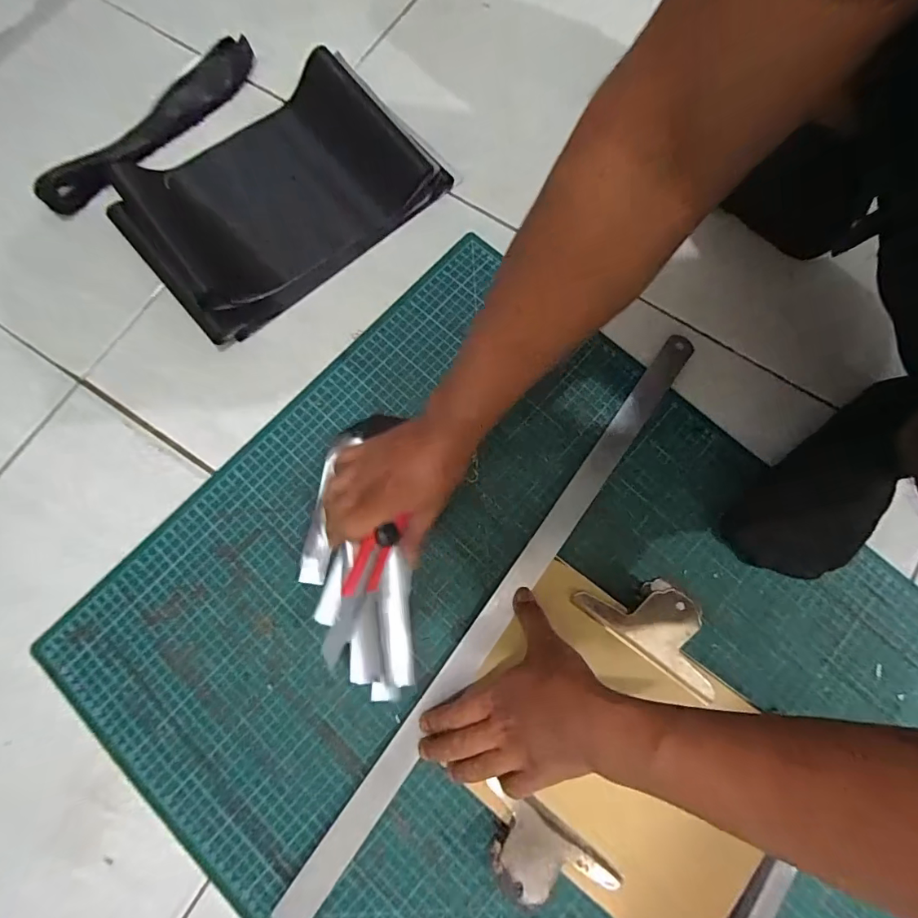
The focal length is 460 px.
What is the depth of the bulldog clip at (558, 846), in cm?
36.5
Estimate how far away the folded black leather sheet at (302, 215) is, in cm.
50.0
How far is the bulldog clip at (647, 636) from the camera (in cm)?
40.6
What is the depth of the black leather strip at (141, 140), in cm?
52.5
